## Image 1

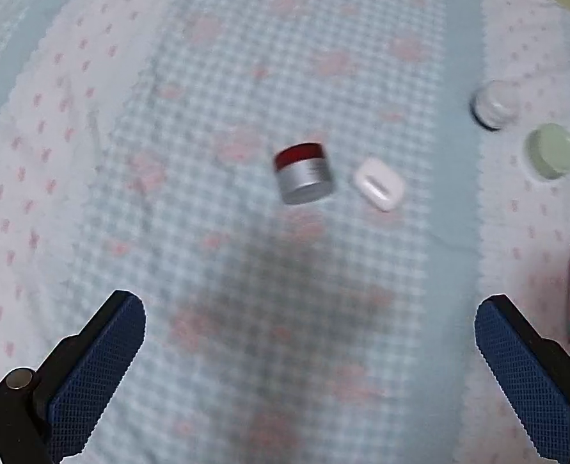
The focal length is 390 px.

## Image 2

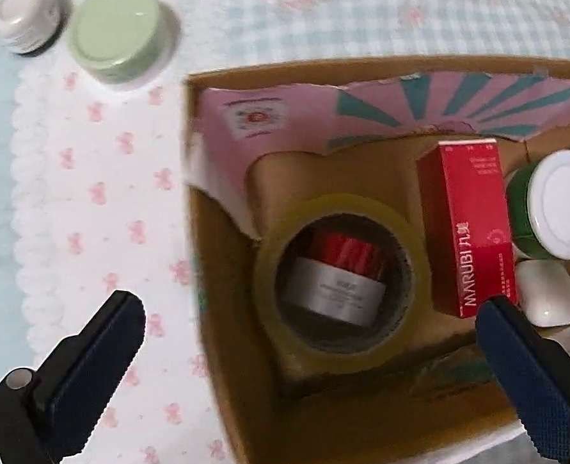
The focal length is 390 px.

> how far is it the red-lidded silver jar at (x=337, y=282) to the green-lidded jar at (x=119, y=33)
20.5 cm
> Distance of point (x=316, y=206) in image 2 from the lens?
20.6 cm
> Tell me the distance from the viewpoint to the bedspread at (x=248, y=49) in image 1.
42.5 cm
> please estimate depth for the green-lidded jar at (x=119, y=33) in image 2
21.6 cm
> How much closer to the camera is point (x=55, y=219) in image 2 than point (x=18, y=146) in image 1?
12.6 cm
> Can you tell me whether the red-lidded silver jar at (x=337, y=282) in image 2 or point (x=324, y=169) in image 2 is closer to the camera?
the red-lidded silver jar at (x=337, y=282) in image 2
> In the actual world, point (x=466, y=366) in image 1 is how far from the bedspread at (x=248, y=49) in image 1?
43.3 cm
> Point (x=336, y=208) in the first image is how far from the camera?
39.5 cm
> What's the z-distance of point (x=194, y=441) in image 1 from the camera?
32.4 cm
